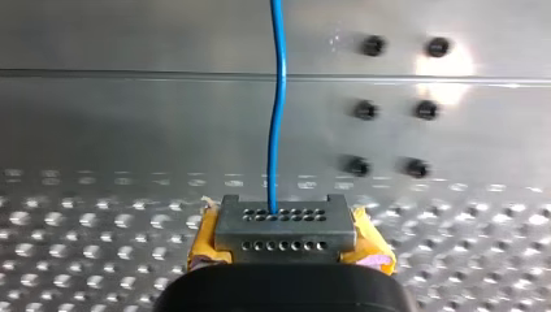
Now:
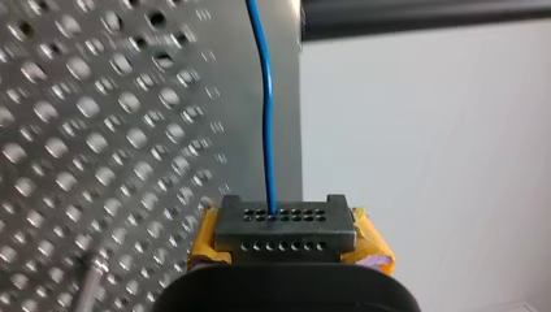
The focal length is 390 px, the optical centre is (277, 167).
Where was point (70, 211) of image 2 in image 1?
out of view
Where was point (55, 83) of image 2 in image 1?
out of view
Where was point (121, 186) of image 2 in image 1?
out of view
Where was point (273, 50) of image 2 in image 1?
out of view
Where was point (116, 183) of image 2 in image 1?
out of view
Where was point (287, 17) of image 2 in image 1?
out of view
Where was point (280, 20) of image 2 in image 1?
out of view
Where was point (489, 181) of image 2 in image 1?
out of view
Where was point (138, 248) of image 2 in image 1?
out of view
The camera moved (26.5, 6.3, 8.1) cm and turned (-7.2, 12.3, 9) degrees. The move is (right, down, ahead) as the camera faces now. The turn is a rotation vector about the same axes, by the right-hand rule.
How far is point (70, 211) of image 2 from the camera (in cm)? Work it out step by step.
Match in image 1: out of view, so can't triangulate
Depth by eye ≈ 22.0 cm
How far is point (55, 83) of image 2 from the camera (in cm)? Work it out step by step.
Match in image 1: out of view, so can't triangulate
Depth by eye ≈ 19.1 cm
